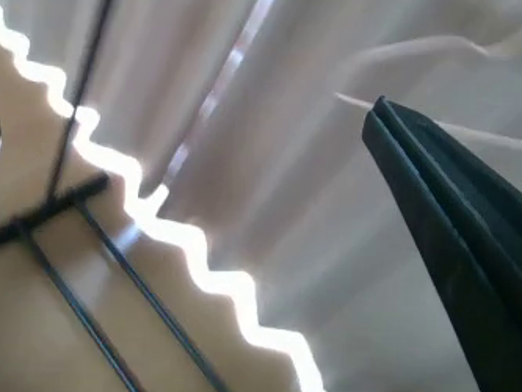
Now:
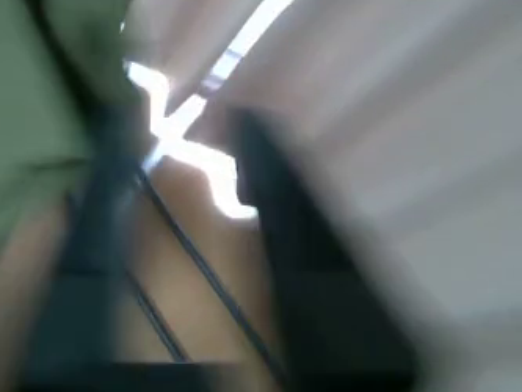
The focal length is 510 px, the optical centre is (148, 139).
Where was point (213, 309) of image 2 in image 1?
[193, 376]
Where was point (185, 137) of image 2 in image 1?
[158, 215]
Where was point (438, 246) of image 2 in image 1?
[383, 293]
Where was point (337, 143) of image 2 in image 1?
[282, 205]
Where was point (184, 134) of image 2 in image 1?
[157, 212]
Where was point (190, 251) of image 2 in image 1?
[167, 321]
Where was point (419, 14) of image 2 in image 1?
[319, 89]
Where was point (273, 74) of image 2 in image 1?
[220, 150]
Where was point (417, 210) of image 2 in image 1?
[359, 260]
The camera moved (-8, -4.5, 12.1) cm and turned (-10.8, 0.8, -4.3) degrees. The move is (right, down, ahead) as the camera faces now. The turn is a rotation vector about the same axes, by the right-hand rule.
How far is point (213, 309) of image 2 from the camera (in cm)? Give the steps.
In image 1: (193, 376)
Lens distortion: small
With the camera's turn undone = (193, 376) rotated by (10.8, -0.8, 4.3) degrees = (170, 269)
Shift in x = 170 - 213 = -43 px
Pixels from centre = 170 - 148 = 22 px
Depth = (focal length * move right - pixels from centre * move ahead) / shift = (510 * (-8) - 22 * 12.1) / (-43) = (-4080 - 266.2) / (-43) = -4346.2 / (-43) = 101.1 cm
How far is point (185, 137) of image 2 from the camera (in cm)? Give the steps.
In image 1: (158, 215)
Lens distortion: small
With the camera's turn undone = (158, 215) rotated by (10.8, -0.8, 4.3) degrees = (149, 119)
Shift in x = 149 - 185 = -36 px
Pixels from centre = 149 - 148 = 1 px
Depth = (focal length * move right - pixels from centre * move ahead) / shift = (510 * (-8) - 1 * 12.1) / (-36) = (-4080 - 12.1) / (-36) = -4092.1 / (-36) = 113.7 cm
